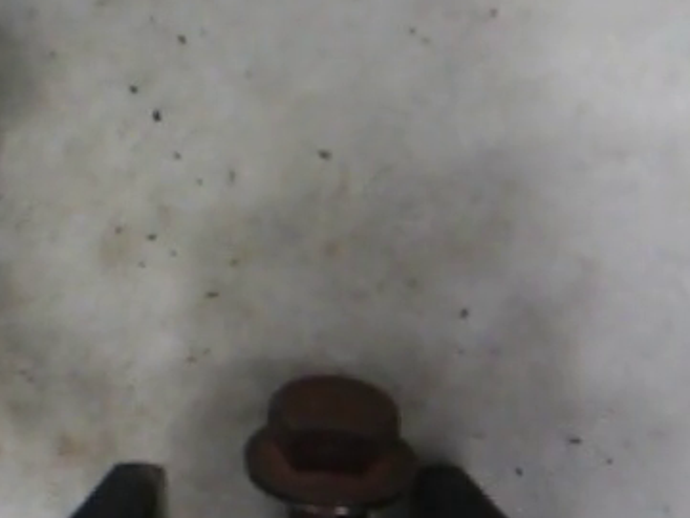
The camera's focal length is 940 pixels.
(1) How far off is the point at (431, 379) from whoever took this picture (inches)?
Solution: Looks like 4.6 inches.
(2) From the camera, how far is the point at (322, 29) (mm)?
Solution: The camera is 111 millimetres from the point at (322, 29).
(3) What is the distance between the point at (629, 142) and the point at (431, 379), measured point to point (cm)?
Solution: Best guess: 3.6 centimetres.
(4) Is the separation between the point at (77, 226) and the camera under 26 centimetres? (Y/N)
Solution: Y
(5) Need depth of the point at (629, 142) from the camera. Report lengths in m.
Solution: Looks like 0.109 metres.
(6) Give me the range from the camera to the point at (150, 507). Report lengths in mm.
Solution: Its depth is about 102 millimetres.
